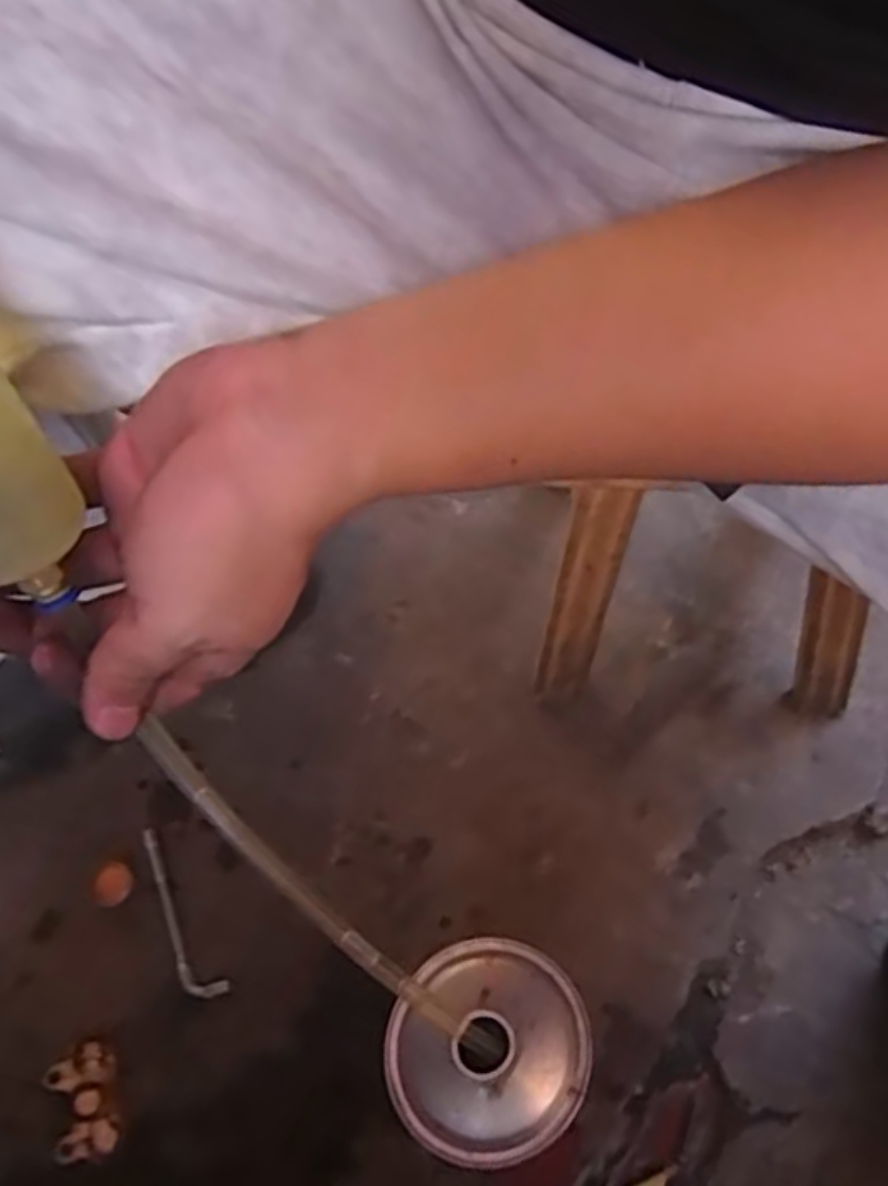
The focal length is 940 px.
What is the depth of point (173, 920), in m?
0.588
